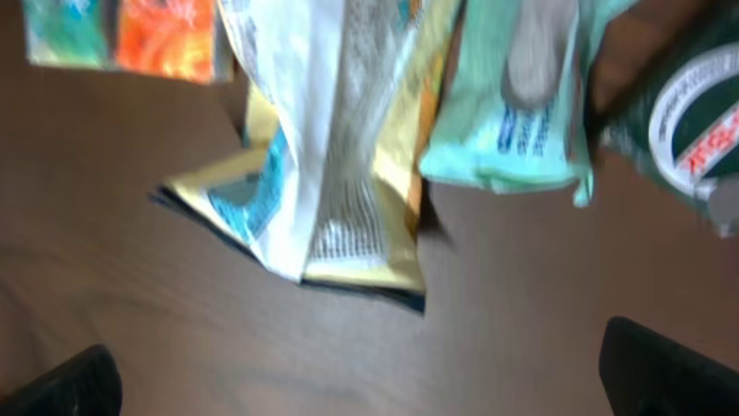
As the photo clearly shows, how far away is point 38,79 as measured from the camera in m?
0.27

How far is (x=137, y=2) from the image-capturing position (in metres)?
0.20

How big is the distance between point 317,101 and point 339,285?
0.289 feet

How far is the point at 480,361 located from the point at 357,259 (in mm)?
103

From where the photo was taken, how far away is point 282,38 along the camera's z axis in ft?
0.50

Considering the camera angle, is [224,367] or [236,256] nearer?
[236,256]

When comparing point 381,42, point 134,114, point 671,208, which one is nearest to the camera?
point 381,42

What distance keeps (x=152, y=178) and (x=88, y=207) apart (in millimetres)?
57

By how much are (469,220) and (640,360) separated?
15.1 cm

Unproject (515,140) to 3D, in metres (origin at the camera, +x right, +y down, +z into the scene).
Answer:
(0.055, -0.025, 0.179)

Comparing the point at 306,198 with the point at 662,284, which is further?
the point at 662,284

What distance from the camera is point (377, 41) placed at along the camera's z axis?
0.550 feet

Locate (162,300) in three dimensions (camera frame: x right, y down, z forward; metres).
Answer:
(-0.134, 0.060, 0.299)

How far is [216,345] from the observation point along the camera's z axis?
30.1 cm

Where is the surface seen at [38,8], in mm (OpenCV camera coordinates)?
(-160, -97, 216)

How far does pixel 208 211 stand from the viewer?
0.662 ft

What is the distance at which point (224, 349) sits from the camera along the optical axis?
30.0cm

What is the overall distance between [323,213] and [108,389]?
11.2cm

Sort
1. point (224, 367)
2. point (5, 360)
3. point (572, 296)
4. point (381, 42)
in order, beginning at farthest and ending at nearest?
point (5, 360) > point (224, 367) > point (572, 296) > point (381, 42)

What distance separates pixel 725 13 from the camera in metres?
0.17

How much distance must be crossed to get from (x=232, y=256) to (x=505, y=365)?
0.16 meters

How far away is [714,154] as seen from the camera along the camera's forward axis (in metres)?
0.18

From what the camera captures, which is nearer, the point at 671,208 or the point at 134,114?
the point at 671,208
